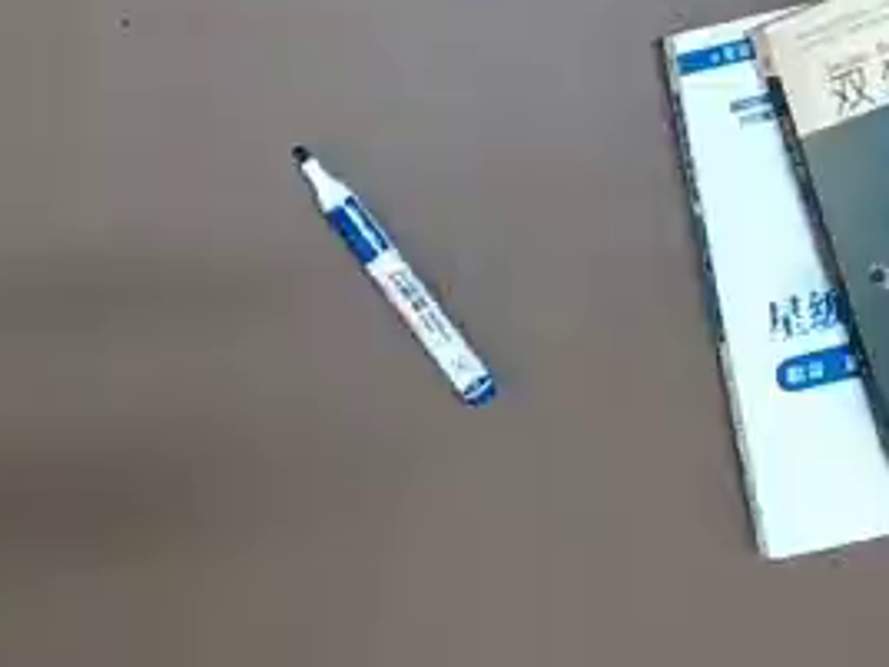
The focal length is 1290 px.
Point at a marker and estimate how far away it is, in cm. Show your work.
Position in the image: (393, 280)
Edge pixels: (297, 147), (486, 399)
Size in pixels = √((486 - 297)² + (399 - 147)²) = 315 px
True size ≈ 13.7 cm
Distance from the camera = focal length · true size / size in pixels = 1290 · 13.7 / 315 = 56.1 cm
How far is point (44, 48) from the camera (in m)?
0.547
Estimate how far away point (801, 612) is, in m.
0.590
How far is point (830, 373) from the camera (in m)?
0.565
